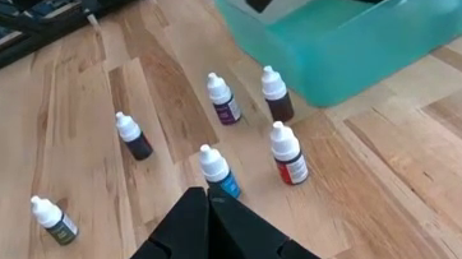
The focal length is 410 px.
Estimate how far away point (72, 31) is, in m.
0.737
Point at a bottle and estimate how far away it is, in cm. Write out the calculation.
Position in the image: (133, 137)
Edges: (117, 113), (145, 157)
Apparent span = √((145 − 117)² + (157 − 113)²) = 52 px
Real span ≈ 4.7 cm
Distance from the camera = focal length × real span / apparent span = 410 × 4.7 / 52 = 37.1 cm
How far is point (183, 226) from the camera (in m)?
0.080
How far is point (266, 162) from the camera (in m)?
0.310
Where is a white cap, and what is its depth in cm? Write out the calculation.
Position in the image: (216, 170)
Edges: (204, 146), (221, 180)
Apparent span = √((221 − 204)² + (180 − 146)²) = 38 px
Real span ≈ 2.6 cm
Distance from the camera = focal length × real span / apparent span = 410 × 2.6 / 38 = 28.1 cm
